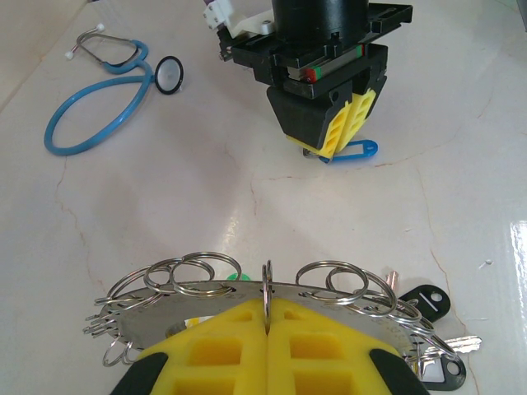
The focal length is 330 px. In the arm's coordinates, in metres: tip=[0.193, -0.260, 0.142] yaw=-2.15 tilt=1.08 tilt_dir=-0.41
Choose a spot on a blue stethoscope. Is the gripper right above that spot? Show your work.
Blue stethoscope: at (167, 77)
Going straight down, the gripper lands at: (334, 369)
Error right in the picture ~ -0.164 m
Error up in the picture ~ 0.327 m
Picture right, in the arm's axes = (cos(yaw), sin(yaw)) = (cos(-2.15), sin(-2.15)) = (-0.547, -0.837)
Picture up, in the arm's axes = (-sin(yaw), cos(yaw)) = (0.837, -0.547)
Move = error right * picture right + error up * picture up = -0.164 * (-0.547, -0.837) + 0.327 * (0.837, -0.547) = (0.363, -0.042) m
Goal = tip + move = (0.193, -0.260) + (0.363, -0.042) = (0.556, -0.302) m
Length of the move = sqrt(0.363**2 + (-0.042)**2) = 0.365 m
Lined up (within 0.02 m)? 0.365 >= 0.02, so no
